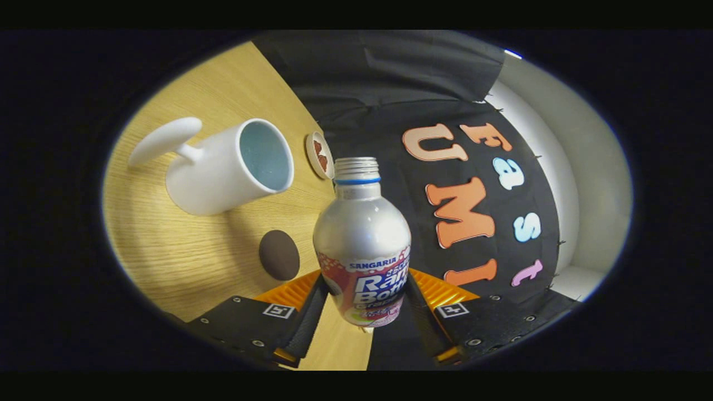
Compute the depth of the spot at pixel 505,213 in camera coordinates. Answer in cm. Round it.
72 centimeters.
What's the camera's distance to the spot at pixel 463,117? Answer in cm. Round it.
81 centimeters.
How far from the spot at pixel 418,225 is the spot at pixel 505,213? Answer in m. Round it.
0.49 meters.
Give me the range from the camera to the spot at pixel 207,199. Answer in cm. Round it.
10 centimeters.
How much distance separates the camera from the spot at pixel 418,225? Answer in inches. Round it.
31 inches.
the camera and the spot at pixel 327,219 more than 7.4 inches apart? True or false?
False.
